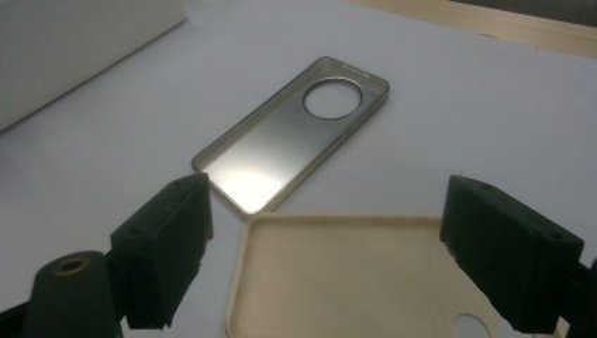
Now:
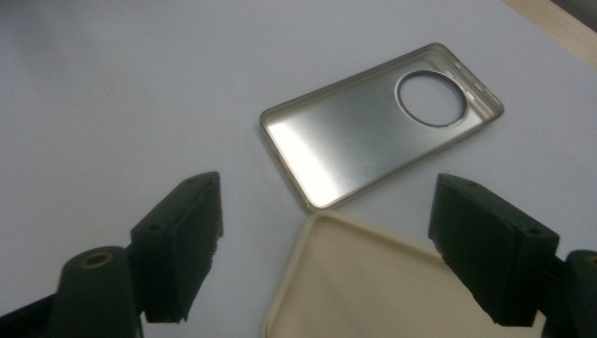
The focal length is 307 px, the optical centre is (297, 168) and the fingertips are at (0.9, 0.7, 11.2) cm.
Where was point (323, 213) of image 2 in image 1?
[256, 217]
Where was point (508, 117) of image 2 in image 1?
[398, 88]
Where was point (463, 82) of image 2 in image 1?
[354, 77]
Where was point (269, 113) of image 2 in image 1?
[199, 158]
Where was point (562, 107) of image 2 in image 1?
[440, 65]
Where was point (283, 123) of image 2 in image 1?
[214, 163]
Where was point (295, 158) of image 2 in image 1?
[227, 183]
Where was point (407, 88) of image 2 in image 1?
[311, 98]
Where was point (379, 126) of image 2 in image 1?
[294, 135]
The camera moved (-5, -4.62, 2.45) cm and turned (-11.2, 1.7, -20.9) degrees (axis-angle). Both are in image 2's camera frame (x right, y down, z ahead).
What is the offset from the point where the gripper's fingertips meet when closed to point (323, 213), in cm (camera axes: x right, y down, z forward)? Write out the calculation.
Match in image 1: (256, 217)
Lens distortion: small
With the camera's turn undone = (256, 217) rotated by (11.2, -1.7, 20.9) degrees = (243, 139)
Shift in x = 243 − 323 = -80 px
Pixels from centre = 243 − 297 = -54 px
Depth = (focal length × move right − pixels from centre × move ahead) / shift = (307 × (-5) − (-54) × 2.45) / (-80) = (-1535 − (-132.3)) / (-80) = -1402.7 / (-80) = 17.5 cm
Right of the camera = (x − centre x) × depth / focal length = (323 − 297) × 17.5 / 307 = 1.5 cm
Down from the camera = (y − centre y) × depth / focal length = (213 − 168) × 17.5 / 307 = 2.6 cm
Offset = (right, down, depth) − fingertips = (1.5, 2.6, 17.5) − (0.9, 0.7, 11.2) = (0.6, 1.9, 6.3) cm
Between the fingers? no
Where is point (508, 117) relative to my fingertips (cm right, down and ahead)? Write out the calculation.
Match in image 1: (398, 88)
Lens distortion: small
With the camera's turn undone = (398, 88) rotated by (11.2, -1.7, 20.9) degrees = (428, 66)
Shift in x = 428 − 508 = -80 px
Pixels from centre = 428 − 297 = 131 px
Depth = (focal length × move right − pixels from centre × move ahead) / shift = (307 × (-5) − 131 × 2.45) / (-80) = (-1535 − 320.95) / (-80) = -1855.95 / (-80) = 23.2 cm
Right of the camera ≈ 16.1 cm
Down from the camera ≈ -3.9 cm
Offset = (right, down, depth) − fingertips = (16.1, -3.9, 23.2) − (0.9, 0.7, 11.2) = (15.2, -4.6, 12.0) cm
Between the fingers? no
